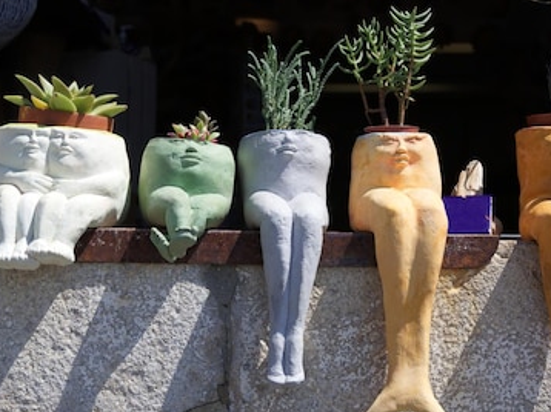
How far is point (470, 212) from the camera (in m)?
2.338
